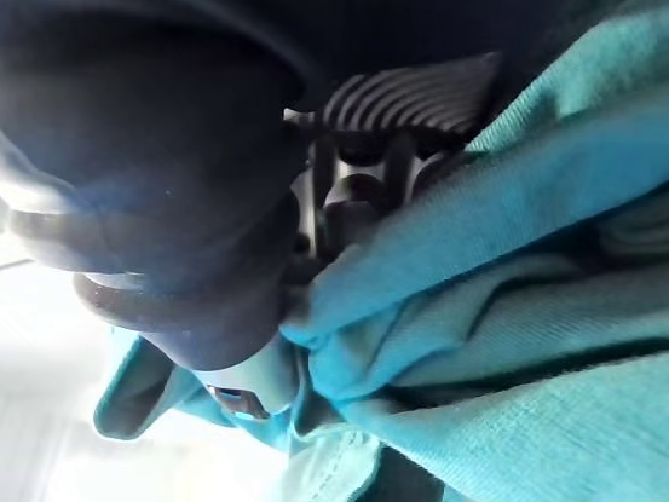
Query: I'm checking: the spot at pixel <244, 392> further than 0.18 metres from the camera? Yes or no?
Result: No.
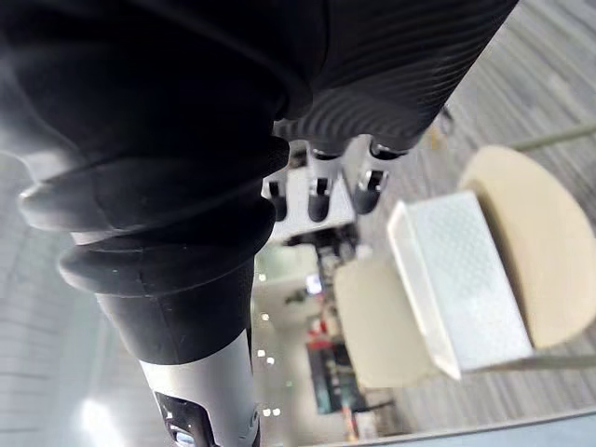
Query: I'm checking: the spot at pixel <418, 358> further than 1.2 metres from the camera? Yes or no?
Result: No.
